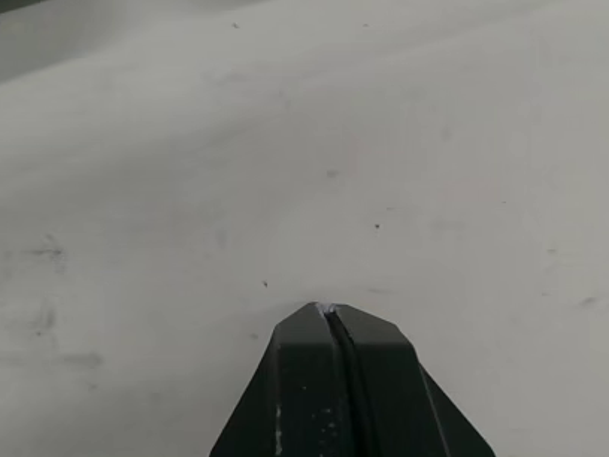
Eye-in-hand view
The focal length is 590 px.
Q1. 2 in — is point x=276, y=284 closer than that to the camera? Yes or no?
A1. no

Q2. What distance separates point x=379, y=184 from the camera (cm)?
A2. 10.6 cm

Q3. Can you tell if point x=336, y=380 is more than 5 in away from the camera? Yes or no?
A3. no

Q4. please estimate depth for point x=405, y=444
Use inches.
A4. 2.4 in

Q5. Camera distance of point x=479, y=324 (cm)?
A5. 10.0 cm

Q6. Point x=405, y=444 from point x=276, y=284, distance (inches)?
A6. 1.8 in

